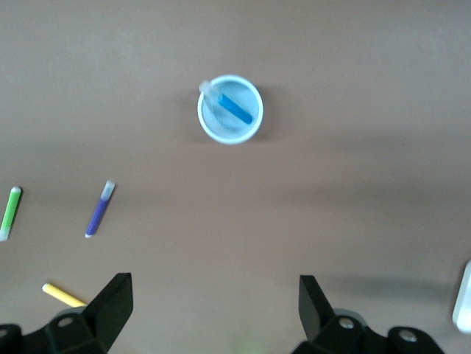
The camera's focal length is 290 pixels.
Looking at the image, is the blue marker located at 210,91 situated on the gripper's left or right? left
Find the gripper-frame vertical offset from the pointing axis to the blue marker located at 210,91. Report lengths in millimeters. up: 148
Along the approach direction, how far must the gripper still advance to reach the blue marker located at 210,91? Report lengths in millimeters. Leave out the unit. 230
